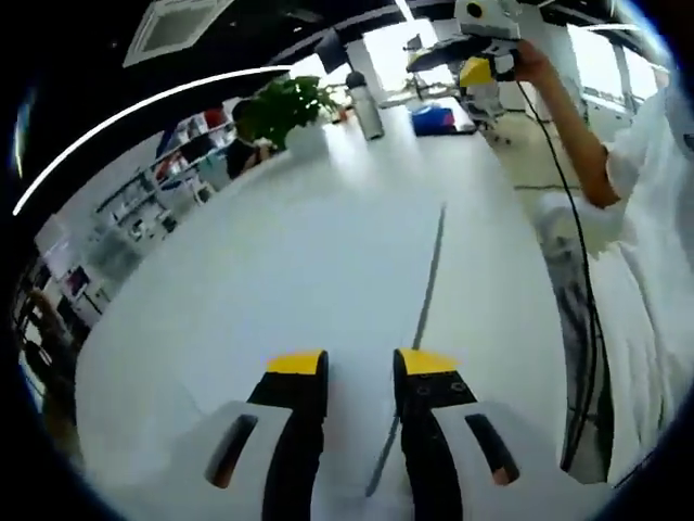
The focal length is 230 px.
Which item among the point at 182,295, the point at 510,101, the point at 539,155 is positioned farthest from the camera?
the point at 510,101

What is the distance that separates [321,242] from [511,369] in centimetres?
23.4

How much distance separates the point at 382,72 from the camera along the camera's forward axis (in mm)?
3839

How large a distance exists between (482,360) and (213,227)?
64.0 cm

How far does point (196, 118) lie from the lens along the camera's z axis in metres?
3.88

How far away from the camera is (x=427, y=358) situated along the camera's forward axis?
97 millimetres

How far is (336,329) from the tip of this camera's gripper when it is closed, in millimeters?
47

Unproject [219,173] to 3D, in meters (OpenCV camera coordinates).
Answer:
(-1.814, -1.078, 2.491)

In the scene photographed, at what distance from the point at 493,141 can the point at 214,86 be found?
5984mm

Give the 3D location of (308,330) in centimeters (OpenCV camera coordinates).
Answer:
(-3.9, 6.1, 17.5)

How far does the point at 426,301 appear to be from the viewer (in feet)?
0.54

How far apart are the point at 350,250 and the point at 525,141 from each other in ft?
12.11

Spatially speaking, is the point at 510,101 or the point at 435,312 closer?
the point at 435,312

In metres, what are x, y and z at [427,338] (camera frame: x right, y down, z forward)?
(0.047, 0.055, 0.142)

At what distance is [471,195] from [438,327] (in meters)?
0.19

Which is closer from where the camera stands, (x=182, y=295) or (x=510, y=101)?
(x=182, y=295)

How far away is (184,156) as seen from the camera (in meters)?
2.80

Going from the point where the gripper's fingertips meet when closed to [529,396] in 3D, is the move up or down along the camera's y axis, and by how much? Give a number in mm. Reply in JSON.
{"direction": "down", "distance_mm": 31}

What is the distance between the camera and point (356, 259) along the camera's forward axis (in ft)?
0.75

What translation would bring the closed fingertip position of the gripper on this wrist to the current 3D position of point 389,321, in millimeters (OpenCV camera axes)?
(26, -2, 36)

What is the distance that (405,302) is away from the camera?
169mm

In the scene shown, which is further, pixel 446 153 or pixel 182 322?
pixel 446 153

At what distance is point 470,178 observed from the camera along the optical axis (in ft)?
0.95

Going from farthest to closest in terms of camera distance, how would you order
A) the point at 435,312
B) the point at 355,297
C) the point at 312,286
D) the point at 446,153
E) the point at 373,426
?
1. the point at 446,153
2. the point at 312,286
3. the point at 355,297
4. the point at 435,312
5. the point at 373,426

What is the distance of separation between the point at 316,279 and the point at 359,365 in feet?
0.34

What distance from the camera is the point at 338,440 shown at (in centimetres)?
10.1

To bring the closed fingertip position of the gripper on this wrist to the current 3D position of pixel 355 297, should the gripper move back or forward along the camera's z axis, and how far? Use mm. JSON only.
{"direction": "forward", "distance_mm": 64}
